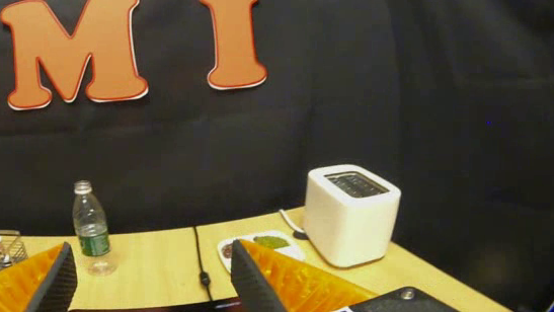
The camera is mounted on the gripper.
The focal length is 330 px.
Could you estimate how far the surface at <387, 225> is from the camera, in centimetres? About 54.4 cm from the camera.
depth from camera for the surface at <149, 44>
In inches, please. The surface at <149, 44> sits about 27.0 in away.
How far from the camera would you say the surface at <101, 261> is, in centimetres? About 53.5 cm from the camera.
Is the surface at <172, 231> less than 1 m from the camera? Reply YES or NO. YES
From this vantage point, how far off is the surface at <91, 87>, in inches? The surface at <91, 87> sits about 25.8 in away.
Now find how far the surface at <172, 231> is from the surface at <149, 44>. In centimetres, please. I'd say 52.3 cm.
